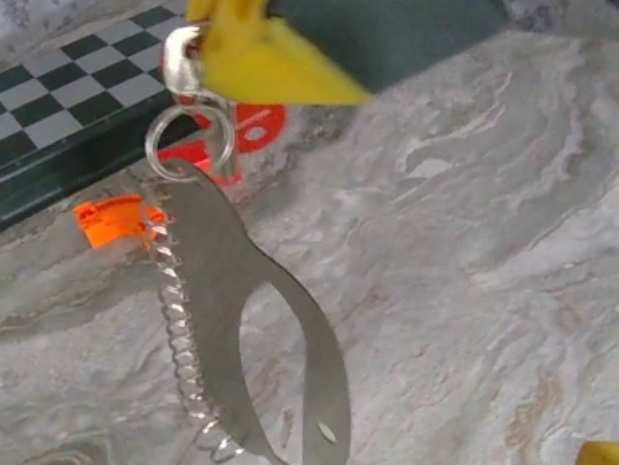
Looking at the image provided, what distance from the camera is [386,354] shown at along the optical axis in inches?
14.59

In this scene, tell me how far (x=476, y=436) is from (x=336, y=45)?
259 millimetres

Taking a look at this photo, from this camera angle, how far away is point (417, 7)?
0.128 meters

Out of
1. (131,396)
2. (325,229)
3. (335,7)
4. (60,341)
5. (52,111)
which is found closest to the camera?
(335,7)

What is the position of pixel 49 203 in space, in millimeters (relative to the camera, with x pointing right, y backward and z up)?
(-212, -501, 24)

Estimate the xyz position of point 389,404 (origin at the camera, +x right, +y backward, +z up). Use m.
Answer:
(0.043, -0.347, -0.094)

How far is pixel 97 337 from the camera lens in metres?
0.399

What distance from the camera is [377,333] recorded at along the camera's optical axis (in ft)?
1.253

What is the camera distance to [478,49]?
2.000 feet

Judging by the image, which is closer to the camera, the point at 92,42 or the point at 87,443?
the point at 87,443

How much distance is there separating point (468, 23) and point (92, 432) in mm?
310

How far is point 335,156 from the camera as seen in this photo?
51.2 centimetres

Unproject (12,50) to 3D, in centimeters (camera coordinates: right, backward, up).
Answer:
(-36.0, -74.1, 22.0)

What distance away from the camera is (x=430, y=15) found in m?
0.130

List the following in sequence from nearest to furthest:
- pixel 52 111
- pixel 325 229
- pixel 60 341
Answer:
pixel 60 341 → pixel 325 229 → pixel 52 111

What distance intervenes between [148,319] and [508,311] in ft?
0.741

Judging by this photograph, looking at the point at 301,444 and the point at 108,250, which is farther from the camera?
the point at 108,250

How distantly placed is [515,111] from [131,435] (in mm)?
389

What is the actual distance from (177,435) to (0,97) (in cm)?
38.4

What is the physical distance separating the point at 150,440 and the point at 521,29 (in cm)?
59.0

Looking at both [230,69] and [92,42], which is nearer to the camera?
[230,69]

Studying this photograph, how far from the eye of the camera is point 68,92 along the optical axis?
1.813ft

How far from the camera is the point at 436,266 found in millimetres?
417
